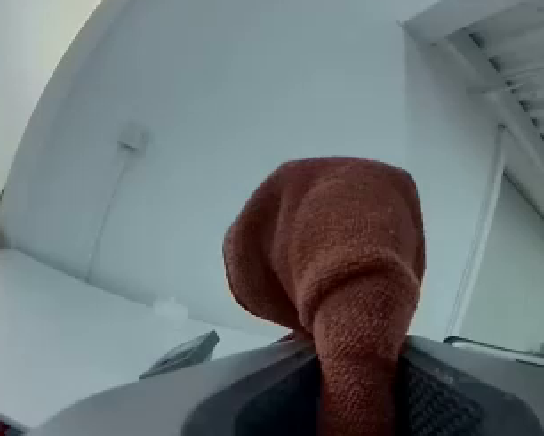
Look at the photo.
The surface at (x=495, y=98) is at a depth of 1.266 m.
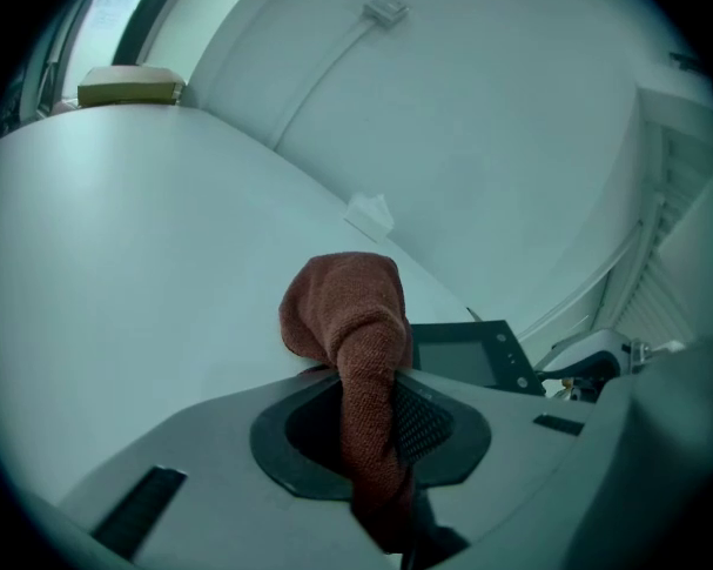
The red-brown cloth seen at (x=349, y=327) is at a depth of 0.090 m.
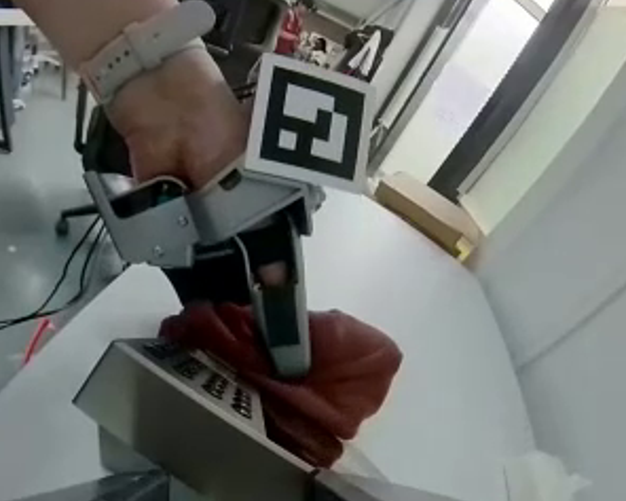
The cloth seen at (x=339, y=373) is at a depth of 0.208 m.
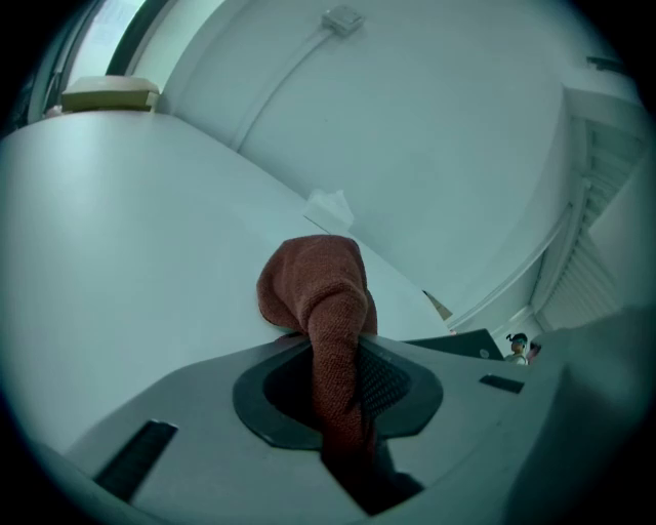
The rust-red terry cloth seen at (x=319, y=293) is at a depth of 0.091 m.
